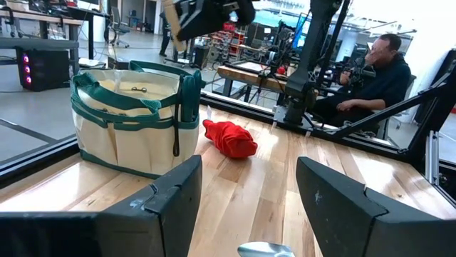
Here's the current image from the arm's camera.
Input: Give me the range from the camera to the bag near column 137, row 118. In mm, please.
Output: 314 millimeters
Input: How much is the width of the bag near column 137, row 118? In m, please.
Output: 0.185 meters
